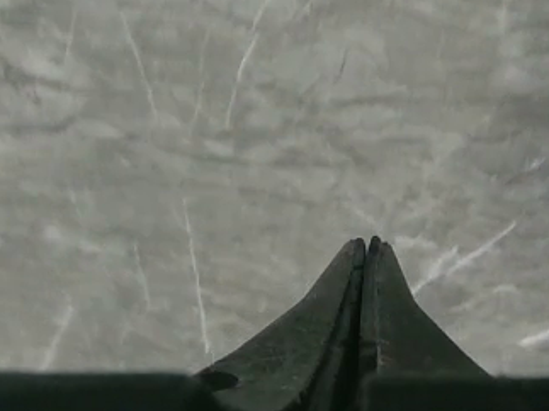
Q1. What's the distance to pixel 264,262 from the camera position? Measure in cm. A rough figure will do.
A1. 24 centimeters

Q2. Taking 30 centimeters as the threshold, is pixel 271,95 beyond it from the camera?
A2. no

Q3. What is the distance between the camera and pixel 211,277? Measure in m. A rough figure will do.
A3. 0.26 meters

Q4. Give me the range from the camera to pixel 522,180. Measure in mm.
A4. 182 millimeters

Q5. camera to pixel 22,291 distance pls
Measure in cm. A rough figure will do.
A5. 30 centimeters

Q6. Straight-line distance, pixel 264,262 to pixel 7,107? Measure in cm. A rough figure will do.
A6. 10 centimeters

